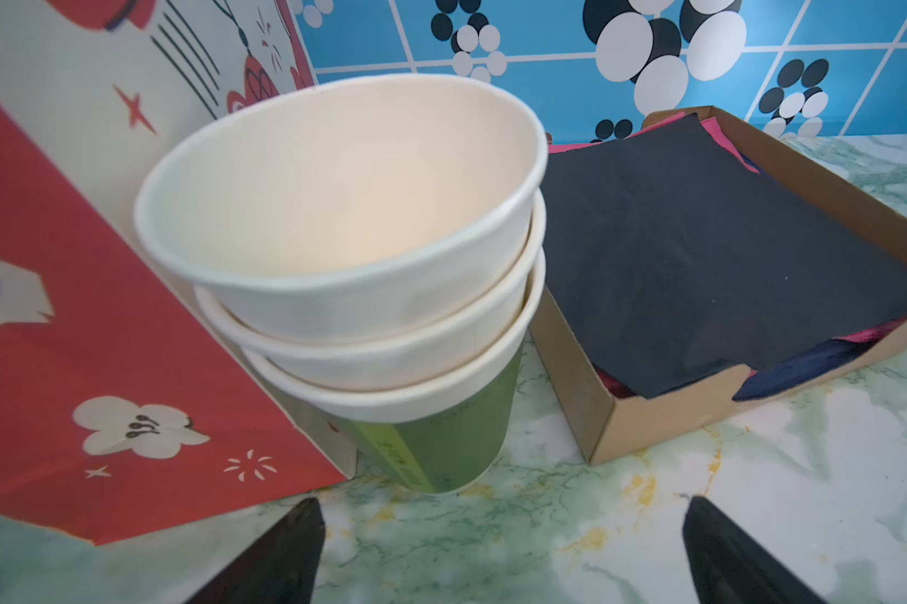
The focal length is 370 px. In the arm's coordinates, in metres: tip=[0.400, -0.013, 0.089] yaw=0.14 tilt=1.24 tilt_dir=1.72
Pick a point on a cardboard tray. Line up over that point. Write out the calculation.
Cardboard tray: at (615, 425)
Spot straight below the gripper: (497, 583)
Offset right in the picture ≈ 0.050 m
Offset up in the picture ≈ 0.044 m
Picture right, in the arm's axes = (cos(yaw), sin(yaw)) = (cos(0.14), sin(0.14)) = (0.990, 0.140)
Picture up, in the arm's axes = (-sin(yaw), cos(yaw)) = (-0.140, 0.990)
Move = offset right × picture right + offset up × picture up = 0.050 × (0.990, 0.140) + 0.044 × (-0.140, 0.990) = (0.043, 0.051) m
Target = tip + move = (0.400, -0.013) + (0.043, 0.051) = (0.443, 0.038) m
Length of the move = √(0.043² + 0.051²) = 0.067 m
Already lined up (within 0.02 m)? 0.067 ≥ 0.02, so no
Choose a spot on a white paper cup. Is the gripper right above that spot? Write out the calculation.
White paper cup: at (344, 206)
Spot straight below the gripper: (497, 583)
Offset right in the picture ≈ -0.050 m
Offset up in the picture ≈ 0.080 m
Picture right, in the arm's axes = (cos(yaw), sin(yaw)) = (cos(0.14), sin(0.14)) = (0.990, 0.140)
Picture up, in the arm's axes = (-sin(yaw), cos(yaw)) = (-0.140, 0.990)
Move = offset right × picture right + offset up × picture up = -0.050 × (0.990, 0.140) + 0.080 × (-0.140, 0.990) = (-0.061, 0.072) m
Target = tip + move = (0.400, -0.013) + (-0.061, 0.072) = (0.339, 0.059) m
Length of the move = √((-0.061)² + 0.072²) = 0.094 m
Lined up (within 0.02 m)? 0.094 ≥ 0.02, so no
